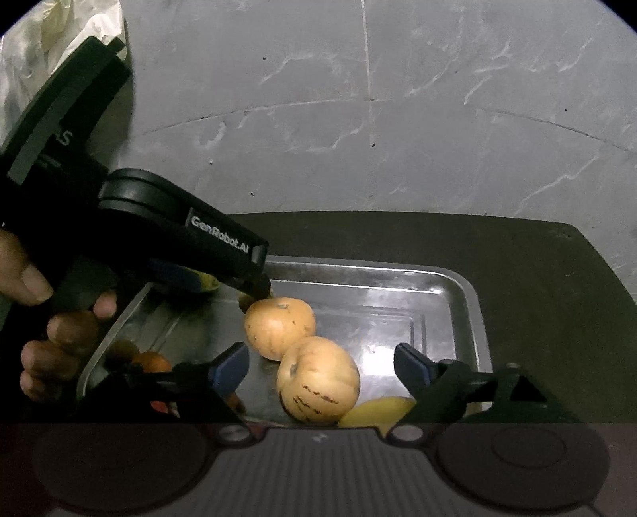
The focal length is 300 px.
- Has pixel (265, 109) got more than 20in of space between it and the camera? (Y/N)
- N
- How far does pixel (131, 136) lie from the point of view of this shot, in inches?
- About 14in
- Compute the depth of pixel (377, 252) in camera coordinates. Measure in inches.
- About 12in
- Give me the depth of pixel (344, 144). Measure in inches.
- About 14in
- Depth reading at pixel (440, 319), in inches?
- About 9in
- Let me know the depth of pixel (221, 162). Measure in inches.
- About 15in
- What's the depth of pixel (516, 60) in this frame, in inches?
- About 9in
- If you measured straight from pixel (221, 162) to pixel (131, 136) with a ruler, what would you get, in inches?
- About 7in
